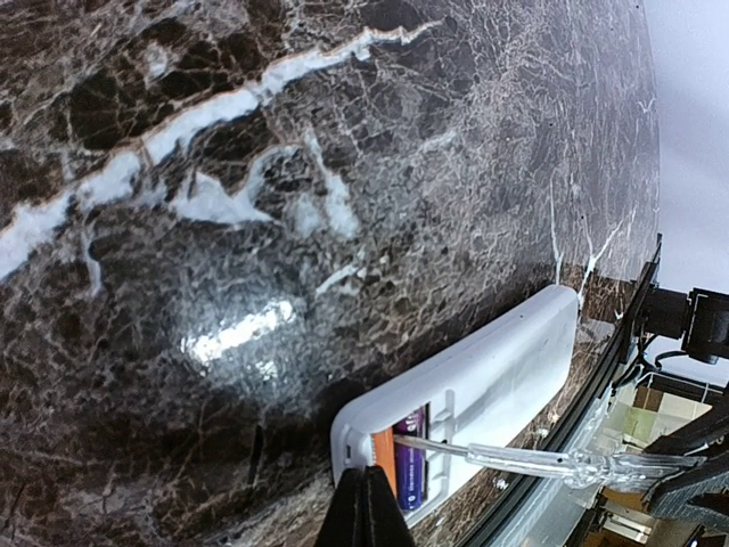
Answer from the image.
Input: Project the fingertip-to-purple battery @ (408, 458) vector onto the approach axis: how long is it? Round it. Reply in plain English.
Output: 1 centimeter ahead.
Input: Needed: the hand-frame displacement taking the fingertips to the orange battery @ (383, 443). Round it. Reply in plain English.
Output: Travel 0 centimeters to the right, 1 centimeter up and 1 centimeter forward.
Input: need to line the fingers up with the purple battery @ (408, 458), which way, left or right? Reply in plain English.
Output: It's right for the purple battery @ (408, 458).
